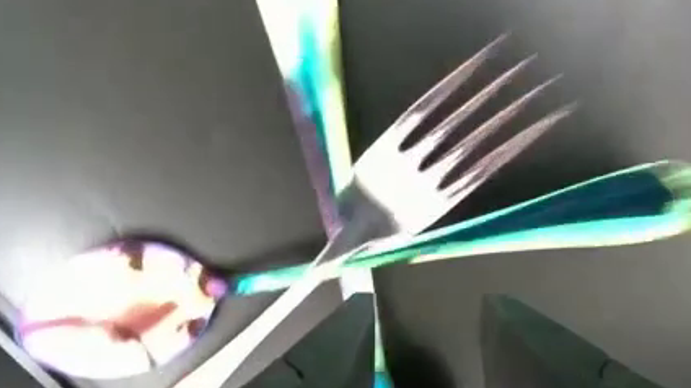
What's the horizontal offset of the fork from the tool tip in this view, in millimeters? A rough figure will do. Reply in plain English.
The left/right gap between the gripper fingers and the fork measures 3 mm to the left.
Quick check: fingertips to the fork, along the approach axis, how far, in millimeters? A rough figure will do. Reply in plain English.
In the pointing direction, the distance still to close between the jaws and the fork is 54 mm.
